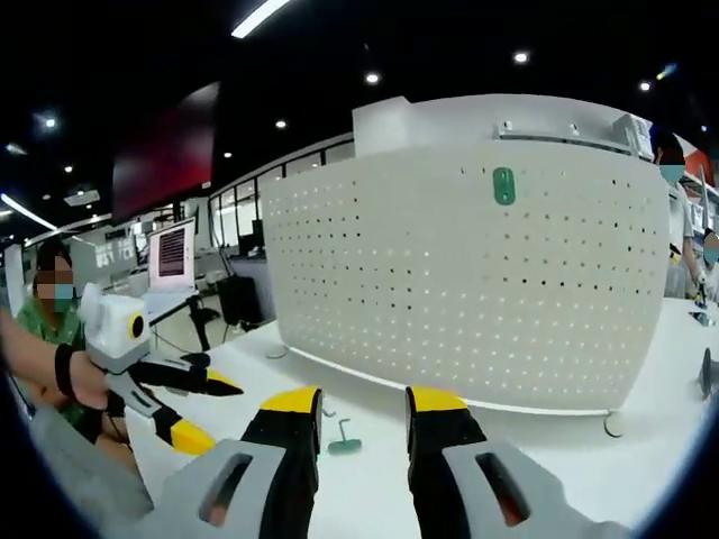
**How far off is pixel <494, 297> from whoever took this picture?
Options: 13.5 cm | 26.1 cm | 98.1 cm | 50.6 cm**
26.1 cm

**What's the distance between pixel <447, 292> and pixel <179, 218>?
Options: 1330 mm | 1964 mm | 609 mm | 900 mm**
900 mm

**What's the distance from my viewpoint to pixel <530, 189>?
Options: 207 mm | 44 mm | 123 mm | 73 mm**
207 mm

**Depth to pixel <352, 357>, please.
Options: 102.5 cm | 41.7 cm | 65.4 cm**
41.7 cm

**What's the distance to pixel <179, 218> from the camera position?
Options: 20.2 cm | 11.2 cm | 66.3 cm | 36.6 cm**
66.3 cm

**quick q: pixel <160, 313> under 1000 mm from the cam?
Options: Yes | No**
Yes

